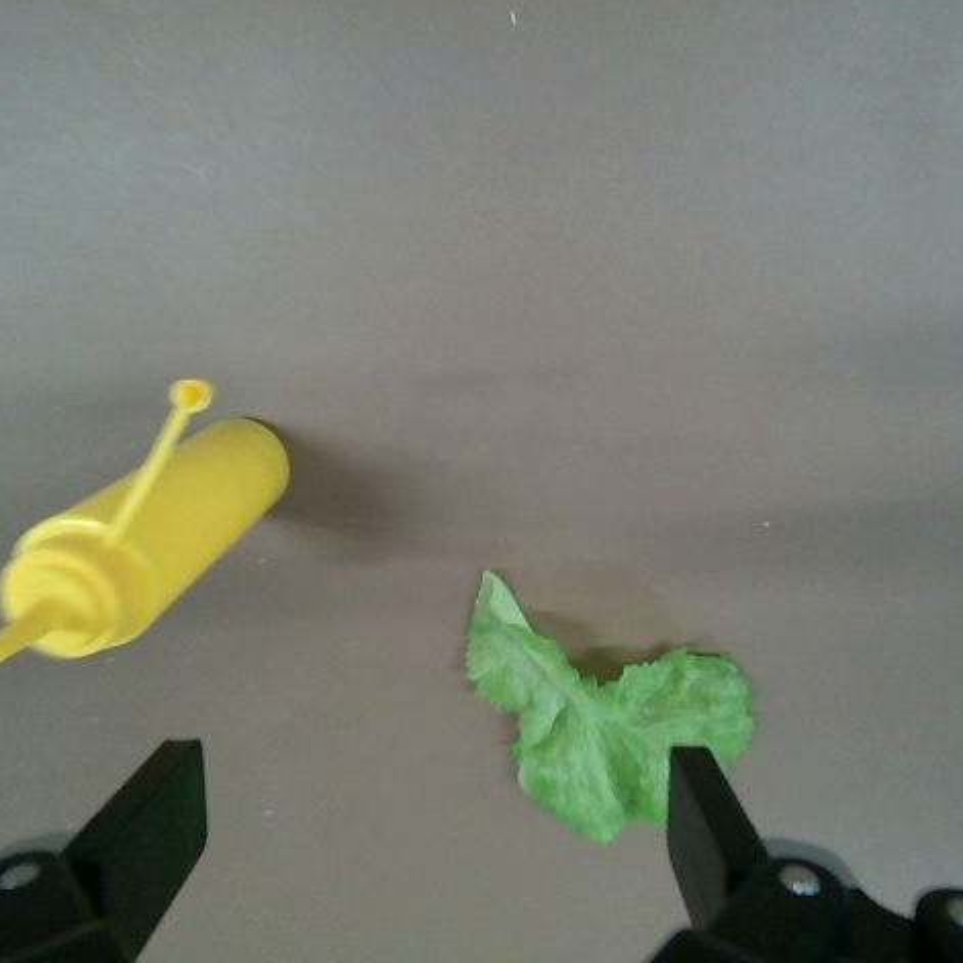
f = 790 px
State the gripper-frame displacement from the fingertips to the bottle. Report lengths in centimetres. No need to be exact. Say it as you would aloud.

eleven centimetres left, two centimetres up, eight centimetres forward

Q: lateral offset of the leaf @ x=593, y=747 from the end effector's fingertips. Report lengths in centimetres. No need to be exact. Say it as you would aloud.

six centimetres right

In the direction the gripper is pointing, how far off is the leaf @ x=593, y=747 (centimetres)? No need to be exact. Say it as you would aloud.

twenty-two centimetres

